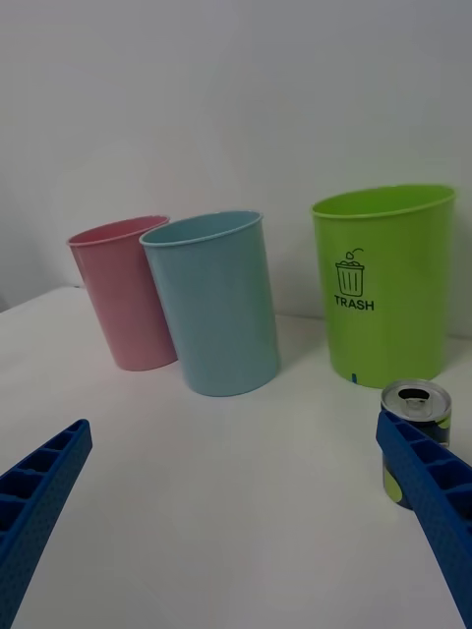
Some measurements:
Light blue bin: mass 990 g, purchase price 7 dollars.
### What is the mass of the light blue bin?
990 g

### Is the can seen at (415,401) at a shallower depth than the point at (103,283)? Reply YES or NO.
YES

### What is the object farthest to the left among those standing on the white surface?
It is a pink bin.

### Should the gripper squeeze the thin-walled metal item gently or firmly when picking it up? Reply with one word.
Gently

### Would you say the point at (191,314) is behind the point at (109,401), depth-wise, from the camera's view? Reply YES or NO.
NO

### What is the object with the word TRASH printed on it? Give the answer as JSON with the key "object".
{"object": "trash bin"}

